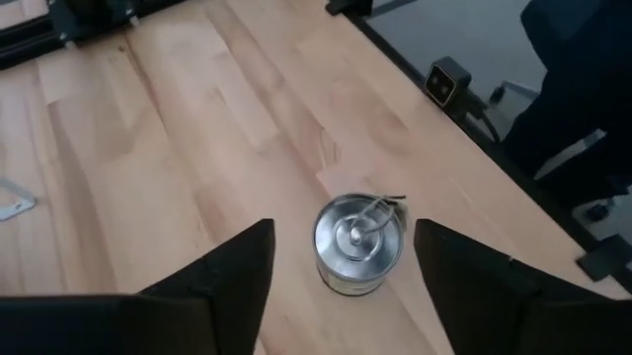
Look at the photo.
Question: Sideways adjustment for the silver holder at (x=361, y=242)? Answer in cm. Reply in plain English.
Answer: The horizontal offset in the image from the tool tip to the silver holder at (x=361, y=242) is 2.4 centimeters right.

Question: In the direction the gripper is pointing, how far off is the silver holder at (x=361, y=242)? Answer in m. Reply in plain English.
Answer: The remaining forward travel before the fingers are even with the silver holder at (x=361, y=242) is 0.131 meters.

